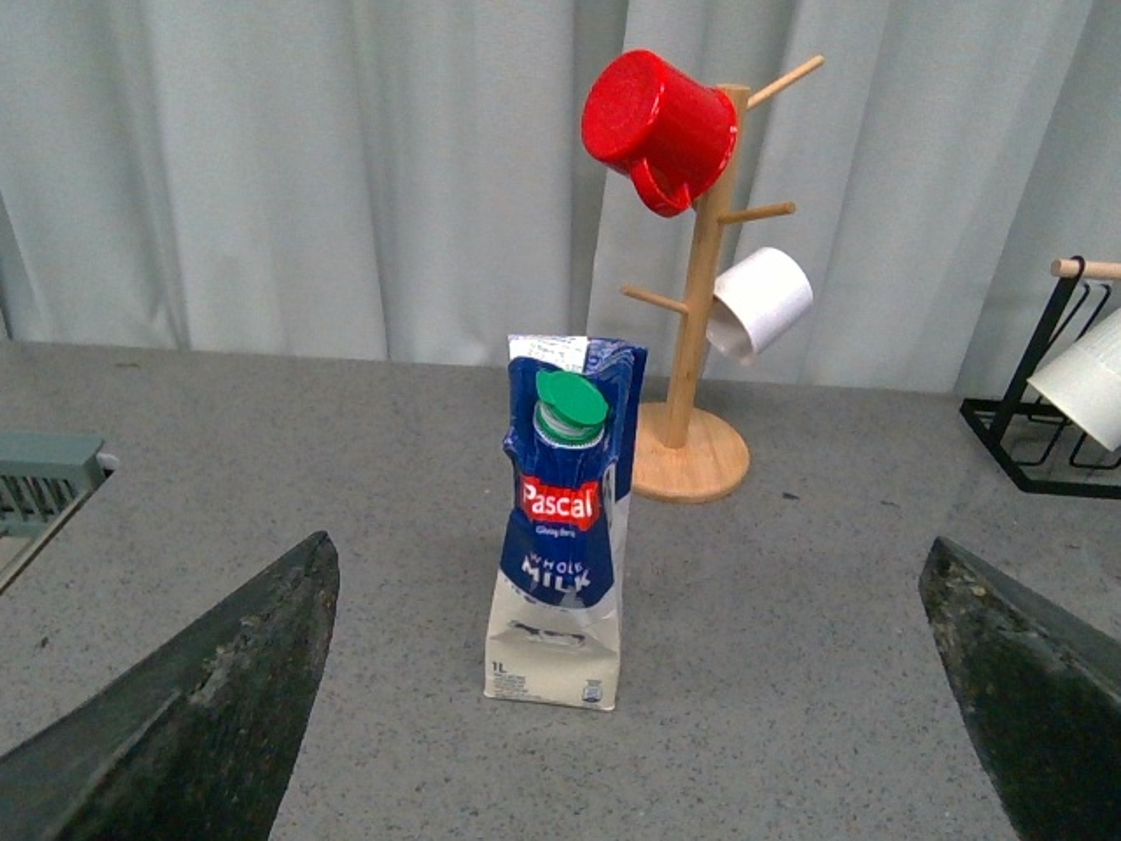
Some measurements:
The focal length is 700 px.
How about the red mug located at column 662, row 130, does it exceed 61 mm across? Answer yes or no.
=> yes
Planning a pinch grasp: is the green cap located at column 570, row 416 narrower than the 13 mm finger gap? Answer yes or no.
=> no
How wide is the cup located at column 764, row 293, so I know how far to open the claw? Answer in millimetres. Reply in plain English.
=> The true width of the cup located at column 764, row 293 is 87 mm.
